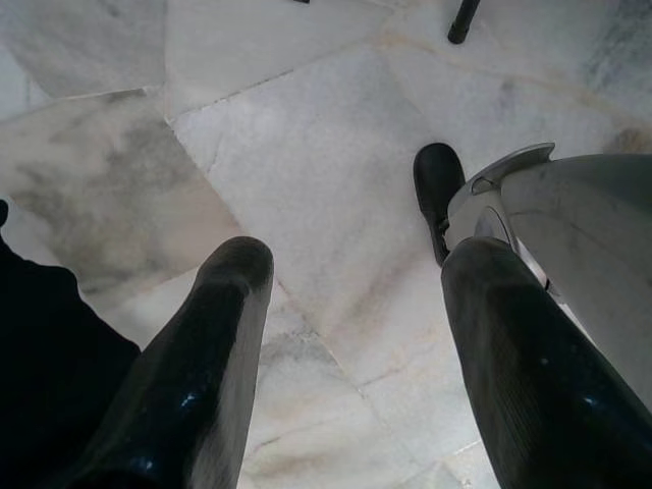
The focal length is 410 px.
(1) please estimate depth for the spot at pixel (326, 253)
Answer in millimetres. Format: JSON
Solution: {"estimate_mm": 616}
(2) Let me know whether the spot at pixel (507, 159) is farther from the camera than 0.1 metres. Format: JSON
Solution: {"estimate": true}
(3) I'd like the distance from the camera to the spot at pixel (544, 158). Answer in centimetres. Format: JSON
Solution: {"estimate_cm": 25.3}
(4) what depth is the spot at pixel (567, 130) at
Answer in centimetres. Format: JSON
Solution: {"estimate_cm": 55.0}
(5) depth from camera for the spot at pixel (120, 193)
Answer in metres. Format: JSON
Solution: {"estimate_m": 0.626}
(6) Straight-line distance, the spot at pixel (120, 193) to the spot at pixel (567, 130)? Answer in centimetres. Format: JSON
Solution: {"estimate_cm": 65.0}
